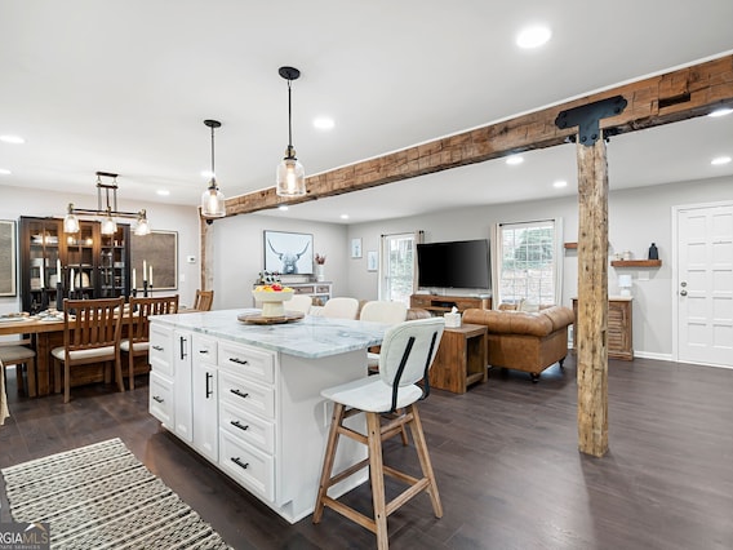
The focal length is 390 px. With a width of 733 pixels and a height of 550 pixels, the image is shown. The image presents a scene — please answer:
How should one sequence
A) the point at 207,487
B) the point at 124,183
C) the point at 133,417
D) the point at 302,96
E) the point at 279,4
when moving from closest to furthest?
the point at 279,4, the point at 207,487, the point at 302,96, the point at 133,417, the point at 124,183

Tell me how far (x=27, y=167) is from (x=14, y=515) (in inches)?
164

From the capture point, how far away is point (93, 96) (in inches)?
112

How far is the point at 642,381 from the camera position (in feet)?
14.3

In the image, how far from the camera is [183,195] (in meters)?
6.29

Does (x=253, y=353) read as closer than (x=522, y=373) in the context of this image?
Yes

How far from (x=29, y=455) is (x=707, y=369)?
6.99m

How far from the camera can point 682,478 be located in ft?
7.68

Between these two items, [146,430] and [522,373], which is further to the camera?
[522,373]

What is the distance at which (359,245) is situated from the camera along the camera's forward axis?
9.86m

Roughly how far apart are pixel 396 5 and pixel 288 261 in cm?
730

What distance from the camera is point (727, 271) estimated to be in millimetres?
4965

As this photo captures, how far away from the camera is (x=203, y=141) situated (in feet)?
12.4

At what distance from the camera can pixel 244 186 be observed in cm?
565

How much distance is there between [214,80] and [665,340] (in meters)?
6.35

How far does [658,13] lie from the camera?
1.85 m

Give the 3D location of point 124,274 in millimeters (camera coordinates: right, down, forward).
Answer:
(-3715, -10, 6185)

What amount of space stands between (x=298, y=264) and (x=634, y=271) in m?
6.46

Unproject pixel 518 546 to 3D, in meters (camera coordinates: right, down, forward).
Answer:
(0.70, 1.26, 1.80)

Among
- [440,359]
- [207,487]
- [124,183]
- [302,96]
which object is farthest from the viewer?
[124,183]

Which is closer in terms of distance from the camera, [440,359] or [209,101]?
[209,101]

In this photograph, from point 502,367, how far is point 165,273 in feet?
18.6

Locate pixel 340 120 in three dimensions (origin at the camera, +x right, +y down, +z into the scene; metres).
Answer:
(-0.21, -1.27, 3.25)
